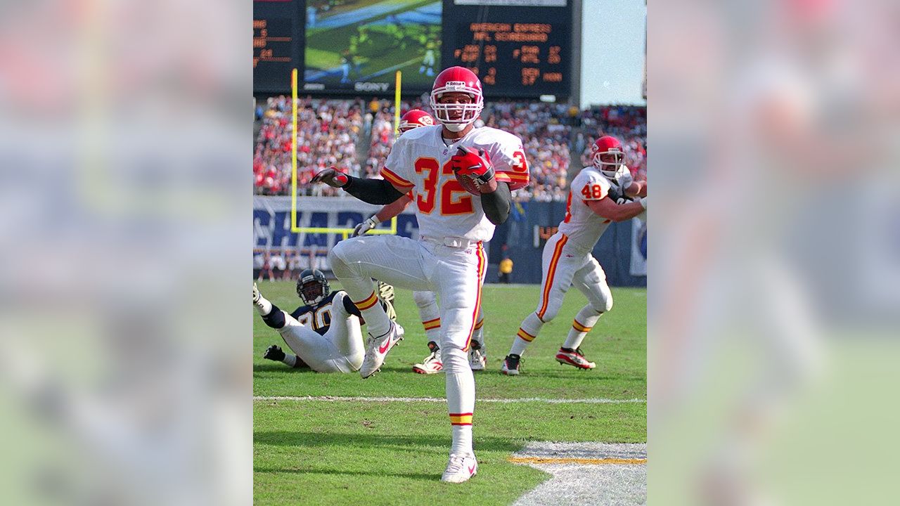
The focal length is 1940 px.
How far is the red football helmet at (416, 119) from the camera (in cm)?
1578.9
